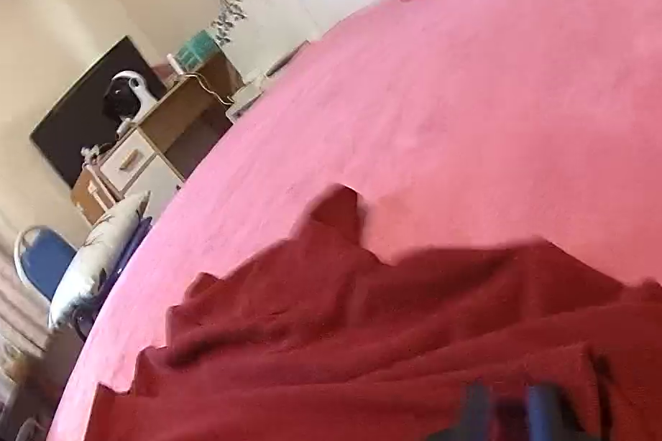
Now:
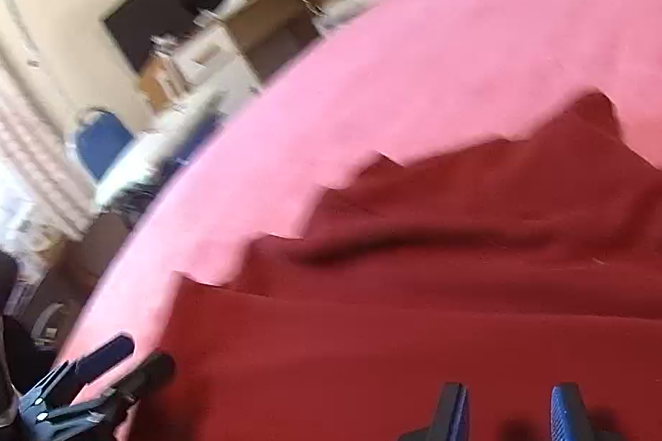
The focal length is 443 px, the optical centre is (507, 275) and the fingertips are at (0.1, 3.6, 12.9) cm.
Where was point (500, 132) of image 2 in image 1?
[286, 234]
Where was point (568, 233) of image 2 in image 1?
[297, 323]
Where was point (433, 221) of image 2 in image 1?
[226, 326]
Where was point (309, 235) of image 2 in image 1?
[170, 343]
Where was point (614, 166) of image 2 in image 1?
[328, 260]
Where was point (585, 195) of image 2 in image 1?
[308, 288]
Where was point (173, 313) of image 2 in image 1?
[94, 420]
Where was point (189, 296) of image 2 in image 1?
[104, 404]
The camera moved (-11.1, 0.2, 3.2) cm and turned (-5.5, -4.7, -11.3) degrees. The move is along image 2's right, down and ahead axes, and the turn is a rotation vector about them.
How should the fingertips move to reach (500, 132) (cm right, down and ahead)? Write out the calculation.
Same point in image 1: (286, 234)
Lens distortion: too large to triangulate
Depth ≈ 26.0 cm
Right of the camera ≈ -0.4 cm
Down from the camera ≈ -8.7 cm
Offset = (right, down, depth) - fingertips = (-0.4, -8.7, 26.0) - (0.1, 3.6, 12.9) = (-0.5, -12.3, 13.1) cm
Between the fingers? no
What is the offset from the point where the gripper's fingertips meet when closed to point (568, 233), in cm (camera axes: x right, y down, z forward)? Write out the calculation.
Same point in image 1: (297, 323)
Lens distortion: too large to triangulate
Depth ≈ 16.5 cm
Right of the camera = (x - centre x) × depth / focal length = (568 - 507) × 16.5 / 443 = 2.3 cm
Down from the camera = (y - centre y) × depth / focal length = (233 - 275) × 16.5 / 443 = -1.6 cm
Offset = (right, down, depth) - fingertips = (2.3, -1.6, 16.5) - (0.1, 3.6, 12.9) = (2.2, -5.2, 3.6) cm
Between the fingers? no
